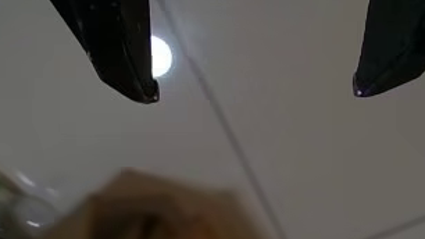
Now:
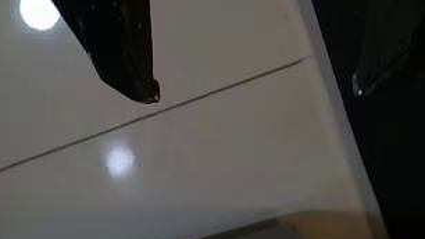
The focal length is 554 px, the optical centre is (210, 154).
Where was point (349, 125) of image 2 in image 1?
out of view
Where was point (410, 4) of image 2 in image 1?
on the gripper
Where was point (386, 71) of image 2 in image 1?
on the gripper
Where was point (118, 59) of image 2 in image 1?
on the gripper
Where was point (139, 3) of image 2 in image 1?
on the gripper
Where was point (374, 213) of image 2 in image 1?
out of view
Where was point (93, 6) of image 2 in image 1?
on the gripper
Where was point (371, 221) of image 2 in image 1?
out of view
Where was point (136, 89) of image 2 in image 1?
on the gripper
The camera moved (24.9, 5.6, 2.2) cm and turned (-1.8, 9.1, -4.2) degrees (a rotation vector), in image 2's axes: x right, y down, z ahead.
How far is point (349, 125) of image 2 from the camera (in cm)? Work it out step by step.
In image 1: out of view, so can't triangulate
Depth by eye ≈ 69.2 cm
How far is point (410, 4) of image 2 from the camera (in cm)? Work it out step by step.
In image 1: it moves with the camera, so can't triangulate
Depth by eye ≈ 8.2 cm
